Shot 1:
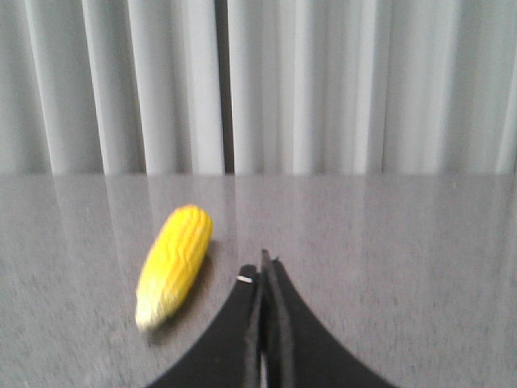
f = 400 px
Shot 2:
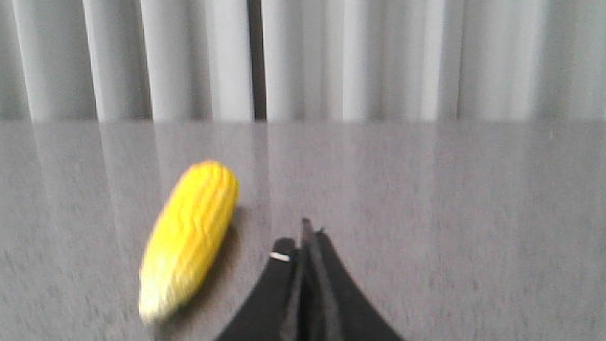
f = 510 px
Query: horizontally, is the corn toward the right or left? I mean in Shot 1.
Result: Left
